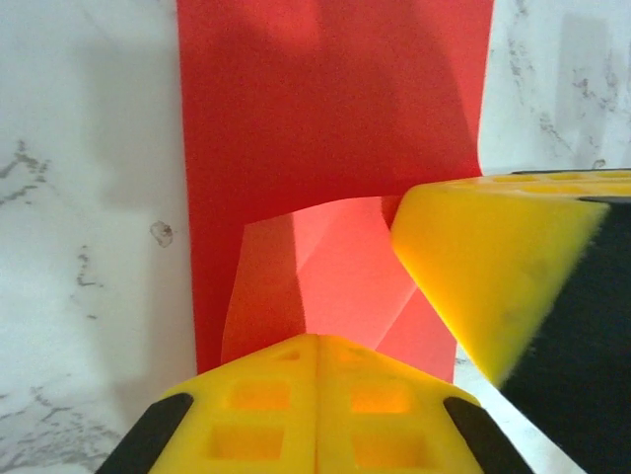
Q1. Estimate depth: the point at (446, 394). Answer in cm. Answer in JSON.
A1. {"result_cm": 6.4}

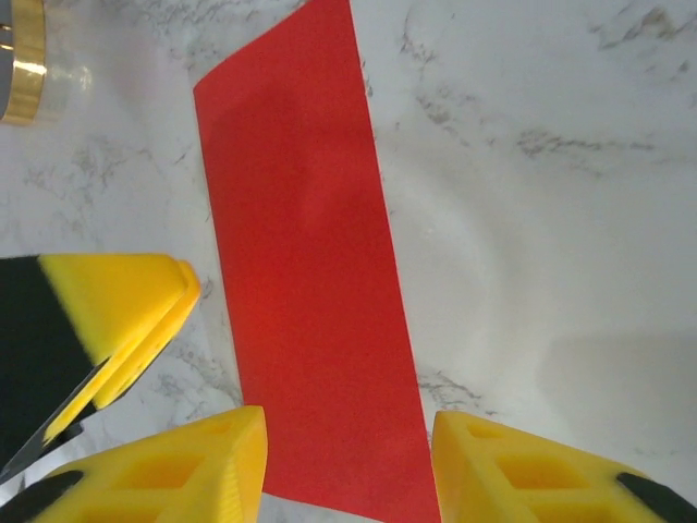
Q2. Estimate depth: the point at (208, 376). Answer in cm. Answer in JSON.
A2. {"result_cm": 22.9}

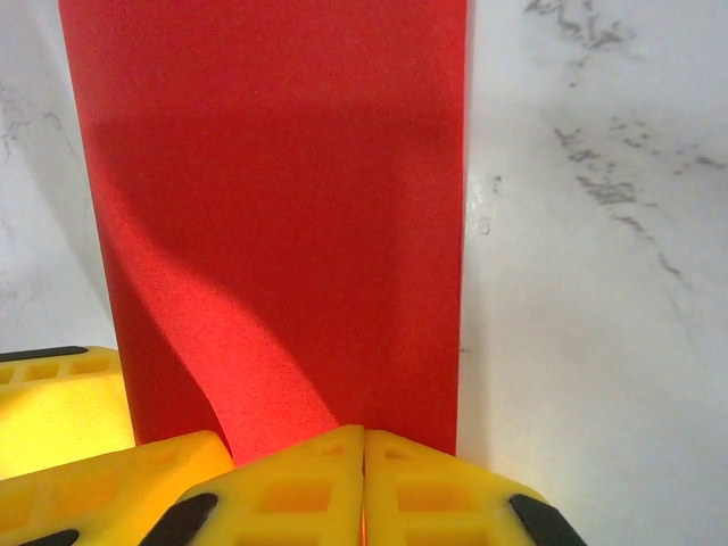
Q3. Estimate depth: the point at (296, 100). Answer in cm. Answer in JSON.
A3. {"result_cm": 8.2}

